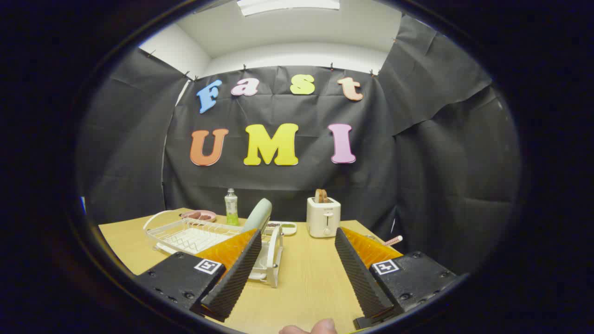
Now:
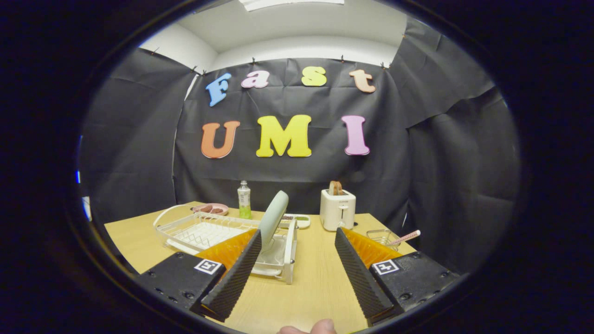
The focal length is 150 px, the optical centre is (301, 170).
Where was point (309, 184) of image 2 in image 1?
[295, 192]
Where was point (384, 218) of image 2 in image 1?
[371, 224]
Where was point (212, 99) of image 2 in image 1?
[202, 105]
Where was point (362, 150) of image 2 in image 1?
[348, 158]
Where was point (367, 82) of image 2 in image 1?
[355, 90]
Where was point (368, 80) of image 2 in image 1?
[356, 87]
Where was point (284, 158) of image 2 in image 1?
[271, 167]
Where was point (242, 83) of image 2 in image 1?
[232, 91]
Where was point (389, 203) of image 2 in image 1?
[375, 210]
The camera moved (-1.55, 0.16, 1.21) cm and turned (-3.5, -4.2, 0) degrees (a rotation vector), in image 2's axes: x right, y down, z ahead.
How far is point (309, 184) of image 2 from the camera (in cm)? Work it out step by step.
Same point in image 1: (295, 192)
Lens distortion: small
With the camera's turn undone = (295, 192) rotated by (3.5, 4.2, 0) degrees = (306, 183)
Parallax in x = 306 − 309 = -3 px, too small to triangulate
Estimated depth ≈ 88.2 cm
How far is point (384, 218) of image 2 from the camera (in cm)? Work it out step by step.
Same point in image 1: (371, 224)
Lens distortion: too large to triangulate
Estimated depth ≈ 85.9 cm
